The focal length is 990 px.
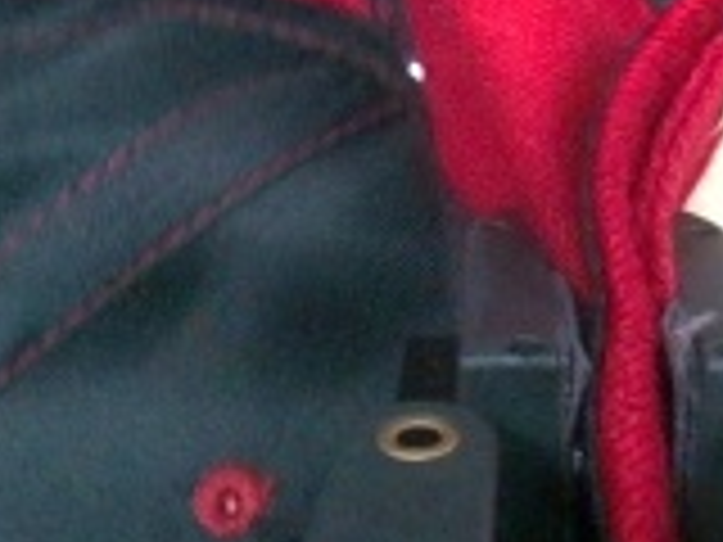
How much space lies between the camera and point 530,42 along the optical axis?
10.7 cm

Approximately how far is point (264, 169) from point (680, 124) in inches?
3.22

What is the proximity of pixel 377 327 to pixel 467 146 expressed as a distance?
41 millimetres

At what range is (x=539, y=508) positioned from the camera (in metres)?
0.08

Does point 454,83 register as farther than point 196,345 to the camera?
No

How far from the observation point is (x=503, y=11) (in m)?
0.11

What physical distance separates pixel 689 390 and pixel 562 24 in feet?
0.17

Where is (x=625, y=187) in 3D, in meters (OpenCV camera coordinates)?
(0.025, -0.008, 0.089)

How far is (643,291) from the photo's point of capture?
85 mm

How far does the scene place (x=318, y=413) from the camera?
143 millimetres

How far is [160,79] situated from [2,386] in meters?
0.05

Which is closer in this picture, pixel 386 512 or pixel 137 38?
pixel 386 512

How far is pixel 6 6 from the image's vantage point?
0.541ft

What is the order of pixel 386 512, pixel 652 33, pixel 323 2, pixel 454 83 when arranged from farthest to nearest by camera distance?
1. pixel 323 2
2. pixel 454 83
3. pixel 652 33
4. pixel 386 512

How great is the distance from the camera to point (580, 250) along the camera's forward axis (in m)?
0.09

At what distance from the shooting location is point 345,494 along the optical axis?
67 mm

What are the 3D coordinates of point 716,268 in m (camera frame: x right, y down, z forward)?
(0.033, 0.000, 0.087)

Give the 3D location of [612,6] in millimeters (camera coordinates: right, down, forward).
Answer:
(30, -31, 113)

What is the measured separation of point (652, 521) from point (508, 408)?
0.049 feet

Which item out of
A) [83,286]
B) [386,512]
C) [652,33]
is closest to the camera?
[386,512]

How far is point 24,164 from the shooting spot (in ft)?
0.49

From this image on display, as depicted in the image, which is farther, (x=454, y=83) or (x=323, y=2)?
(x=323, y=2)
